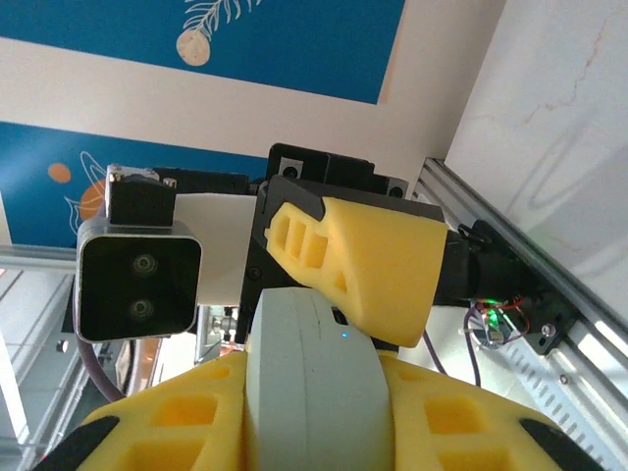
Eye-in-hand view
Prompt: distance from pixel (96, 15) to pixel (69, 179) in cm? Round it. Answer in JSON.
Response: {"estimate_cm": 27}

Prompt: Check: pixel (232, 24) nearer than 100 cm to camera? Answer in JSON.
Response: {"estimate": true}

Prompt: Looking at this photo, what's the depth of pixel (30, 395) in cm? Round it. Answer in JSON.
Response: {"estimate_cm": 395}

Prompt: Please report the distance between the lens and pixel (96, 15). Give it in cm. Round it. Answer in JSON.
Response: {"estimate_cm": 54}

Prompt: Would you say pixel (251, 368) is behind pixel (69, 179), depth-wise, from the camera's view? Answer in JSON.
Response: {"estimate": false}

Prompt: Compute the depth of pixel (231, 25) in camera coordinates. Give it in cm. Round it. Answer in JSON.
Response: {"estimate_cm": 57}

